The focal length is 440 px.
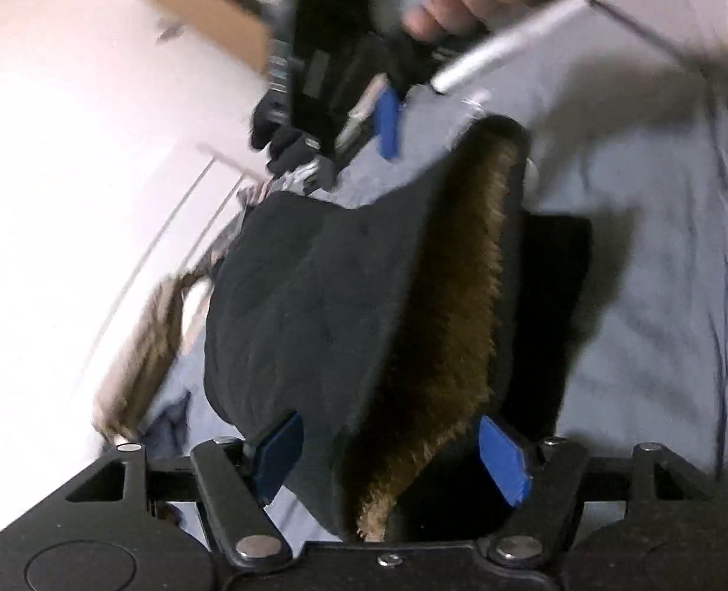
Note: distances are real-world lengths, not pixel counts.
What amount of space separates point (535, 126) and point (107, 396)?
4.704 feet

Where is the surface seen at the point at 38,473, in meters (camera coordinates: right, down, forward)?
(-1.318, 0.691, 1.307)

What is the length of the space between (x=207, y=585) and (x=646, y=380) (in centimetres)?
14.7

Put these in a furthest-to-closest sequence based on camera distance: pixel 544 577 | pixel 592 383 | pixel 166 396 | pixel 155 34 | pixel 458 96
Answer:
pixel 155 34
pixel 166 396
pixel 458 96
pixel 592 383
pixel 544 577

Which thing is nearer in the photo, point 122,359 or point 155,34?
point 122,359

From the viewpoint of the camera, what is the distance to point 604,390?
0.469ft

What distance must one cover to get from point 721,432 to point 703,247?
77 millimetres

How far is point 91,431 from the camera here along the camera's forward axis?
143.4 centimetres

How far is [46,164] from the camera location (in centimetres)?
151.0

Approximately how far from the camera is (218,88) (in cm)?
192.2

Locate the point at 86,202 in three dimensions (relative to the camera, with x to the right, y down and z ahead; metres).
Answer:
(-1.174, -0.401, 1.581)

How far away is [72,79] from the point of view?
5.189 ft

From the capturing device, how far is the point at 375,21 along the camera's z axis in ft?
0.769

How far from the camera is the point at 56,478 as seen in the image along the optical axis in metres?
1.335

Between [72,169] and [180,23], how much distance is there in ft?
3.272

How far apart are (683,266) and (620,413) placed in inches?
2.60

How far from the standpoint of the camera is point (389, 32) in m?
0.243

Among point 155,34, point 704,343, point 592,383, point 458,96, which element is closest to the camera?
point 704,343

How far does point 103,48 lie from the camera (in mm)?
1660

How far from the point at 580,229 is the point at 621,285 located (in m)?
0.043

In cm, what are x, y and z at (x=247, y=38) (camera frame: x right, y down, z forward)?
(-55.7, -120.5, 177.6)

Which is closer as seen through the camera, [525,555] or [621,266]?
[525,555]
